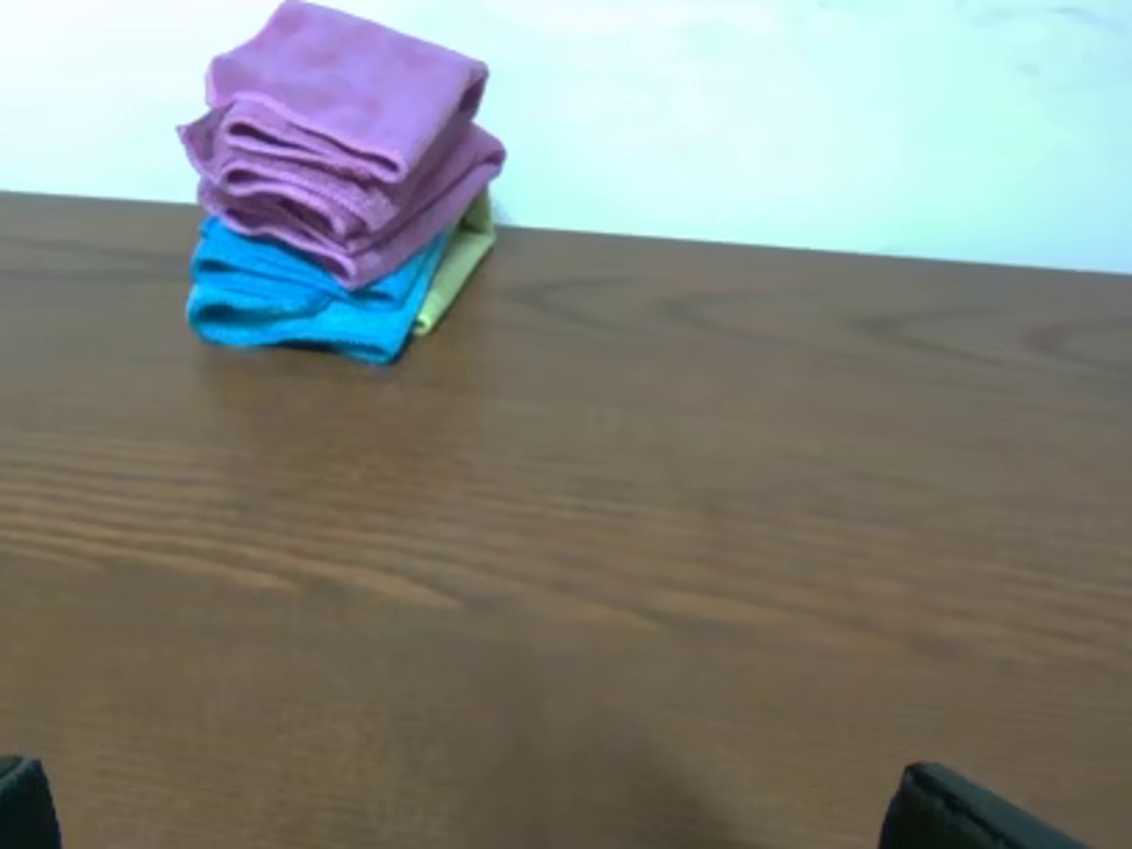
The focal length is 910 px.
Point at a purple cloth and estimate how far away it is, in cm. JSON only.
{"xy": [348, 159], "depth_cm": 40.4}
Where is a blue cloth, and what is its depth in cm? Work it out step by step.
Position in the image: (267, 298)
Opposite edges: (194, 283), (424, 299)
Size in pixels = sqrt((424 - 194)^2 + (299 - 283)^2) = 231 px
True size: about 11.6 cm
Distance = focal length * true size / size in pixels = 910 * 11.6 / 231 = 45.7 cm
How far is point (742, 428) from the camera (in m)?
0.423
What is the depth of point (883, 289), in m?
0.543
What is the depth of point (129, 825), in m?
0.260
